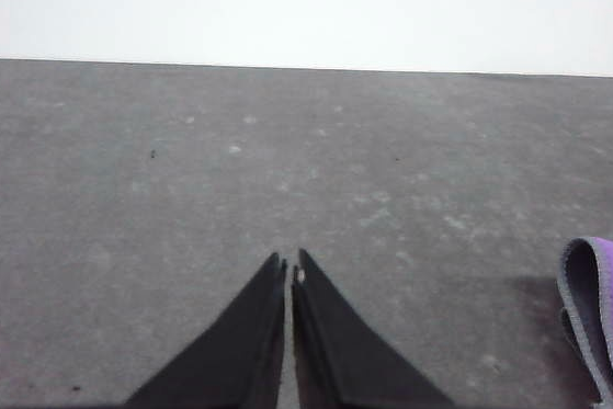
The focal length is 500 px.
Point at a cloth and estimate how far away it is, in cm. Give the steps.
Position in the image: (593, 315)
Endpoints: (590, 237), (590, 376)
Size in the image = 376 - 237 = 139 px
Real size ~ 7.7 cm
Distance = focal length * real size / size in the image = 500 * 7.7 / 139 = 27.7 cm
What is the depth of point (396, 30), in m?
0.733
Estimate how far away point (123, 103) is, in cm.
57.7
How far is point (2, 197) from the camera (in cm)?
38.8
